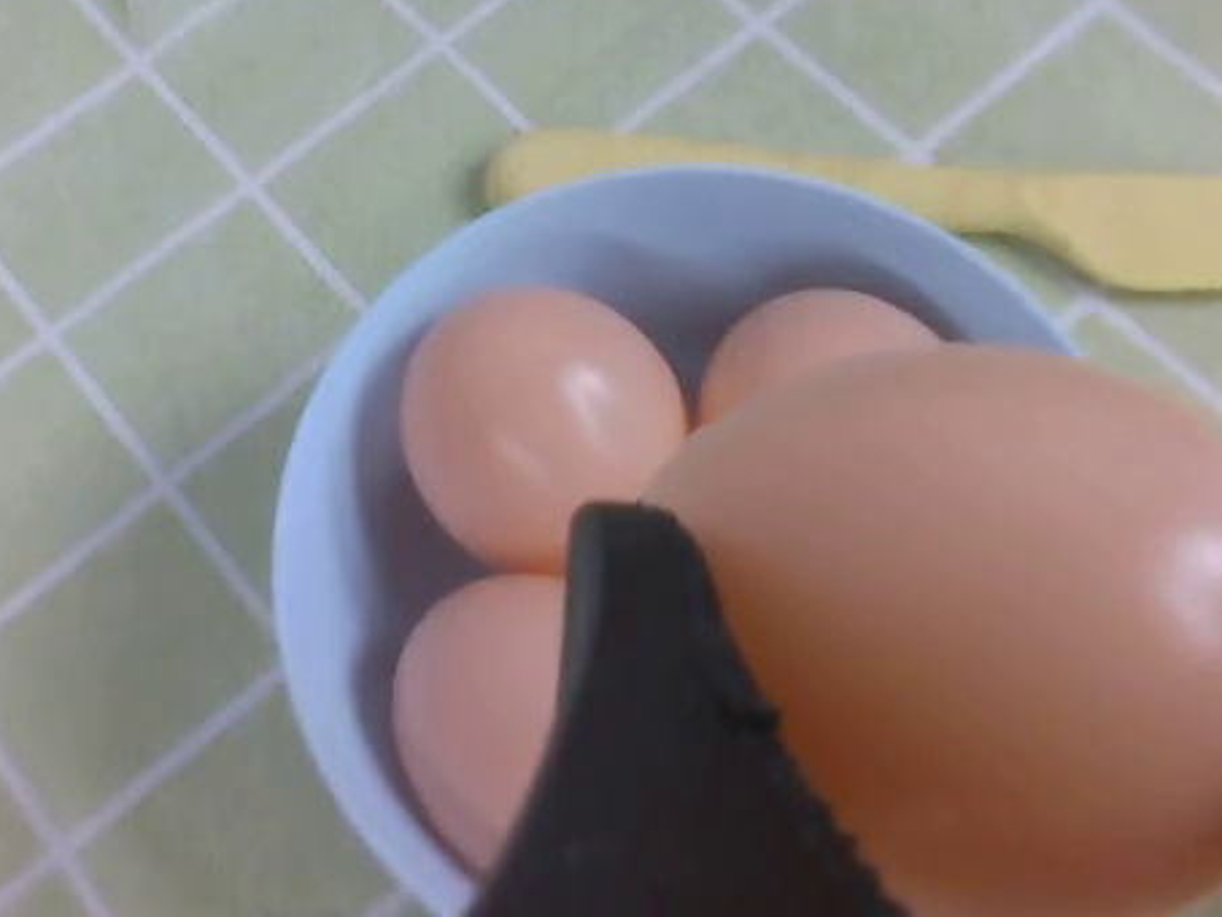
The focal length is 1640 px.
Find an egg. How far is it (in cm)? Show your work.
Position in the image: (543, 405)
Edges: (431, 510), (631, 324)
Apparent size = √((631 - 431)² + (510 - 324)²) = 273 px
Real size ≈ 4.1 cm
Depth = focal length × real size / apparent size = 1640 × 4.1 / 273 = 24.6 cm
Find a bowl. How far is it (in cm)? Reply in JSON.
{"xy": [681, 244], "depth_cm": 26.7}
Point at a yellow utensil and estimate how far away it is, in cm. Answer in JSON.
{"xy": [1142, 230], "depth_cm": 29.5}
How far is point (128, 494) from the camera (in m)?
0.307
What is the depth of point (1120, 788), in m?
0.105
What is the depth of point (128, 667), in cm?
29.1
